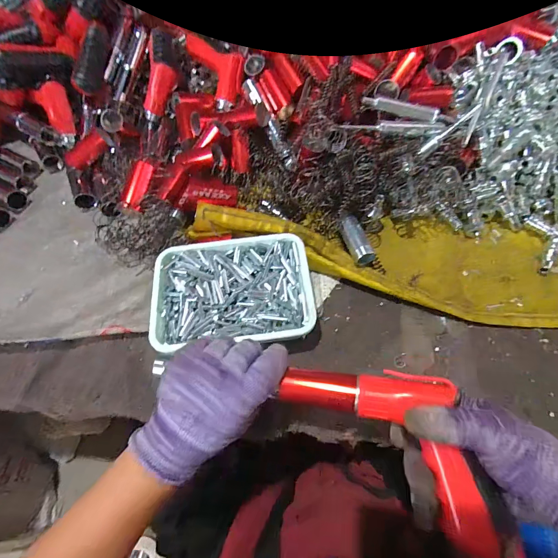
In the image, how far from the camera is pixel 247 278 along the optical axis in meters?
0.375

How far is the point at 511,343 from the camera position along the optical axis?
345 mm

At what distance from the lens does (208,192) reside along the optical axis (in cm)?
39.2

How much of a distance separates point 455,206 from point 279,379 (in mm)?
330

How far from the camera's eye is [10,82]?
1.520 feet

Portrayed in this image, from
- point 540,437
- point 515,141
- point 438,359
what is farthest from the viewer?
point 515,141

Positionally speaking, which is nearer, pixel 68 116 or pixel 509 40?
pixel 509 40

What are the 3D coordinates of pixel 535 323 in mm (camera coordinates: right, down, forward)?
(287, 49, 350)

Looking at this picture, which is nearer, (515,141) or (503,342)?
(503,342)

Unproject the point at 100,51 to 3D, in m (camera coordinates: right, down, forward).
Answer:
(-0.287, -0.366, 0.504)

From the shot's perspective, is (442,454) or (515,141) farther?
(515,141)

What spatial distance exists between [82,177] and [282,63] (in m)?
0.333

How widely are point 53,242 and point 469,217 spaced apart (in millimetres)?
555

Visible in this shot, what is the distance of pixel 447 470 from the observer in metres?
0.216

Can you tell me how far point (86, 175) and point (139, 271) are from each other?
18.4 centimetres

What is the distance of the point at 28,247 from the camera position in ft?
1.387

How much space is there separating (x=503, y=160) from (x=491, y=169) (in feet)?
0.053

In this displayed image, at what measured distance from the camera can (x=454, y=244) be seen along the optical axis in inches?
15.91

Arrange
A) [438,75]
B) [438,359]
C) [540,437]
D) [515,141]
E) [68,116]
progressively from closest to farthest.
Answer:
[540,437] < [438,359] < [515,141] < [438,75] < [68,116]

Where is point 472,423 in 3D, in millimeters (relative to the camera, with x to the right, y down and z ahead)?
(125, 94, 203)

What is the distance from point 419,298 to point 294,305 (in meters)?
0.144

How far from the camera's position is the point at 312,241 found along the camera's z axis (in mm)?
386

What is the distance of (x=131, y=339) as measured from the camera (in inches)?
14.12
